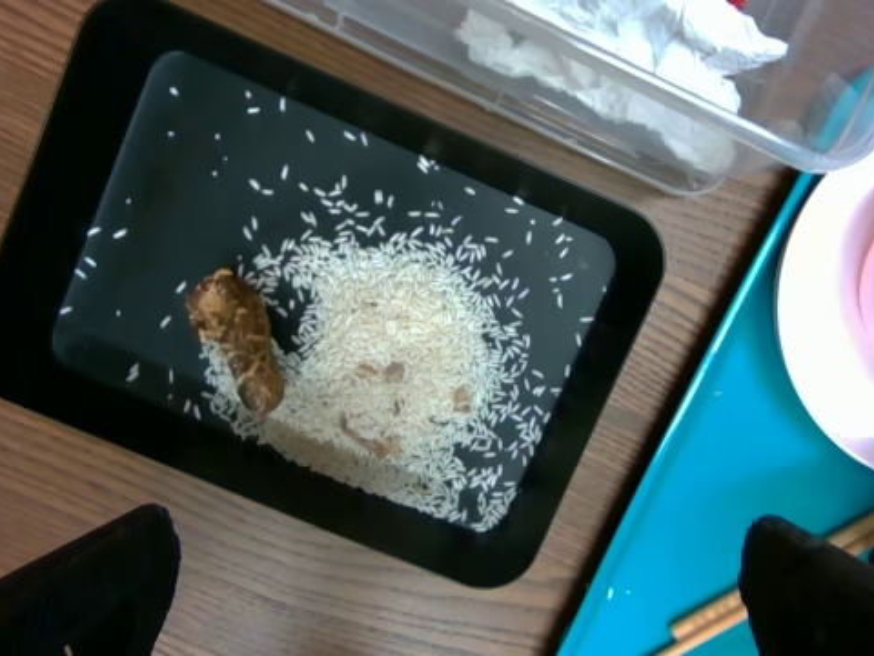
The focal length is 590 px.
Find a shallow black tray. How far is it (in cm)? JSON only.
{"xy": [135, 30], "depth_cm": 26.0}
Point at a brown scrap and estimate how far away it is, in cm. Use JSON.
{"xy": [224, 303], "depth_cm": 26.9}
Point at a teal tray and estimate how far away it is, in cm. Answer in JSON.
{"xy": [745, 463], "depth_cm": 30.9}
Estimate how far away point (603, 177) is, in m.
0.29
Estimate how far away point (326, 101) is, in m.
0.28
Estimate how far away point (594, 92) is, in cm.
26.8
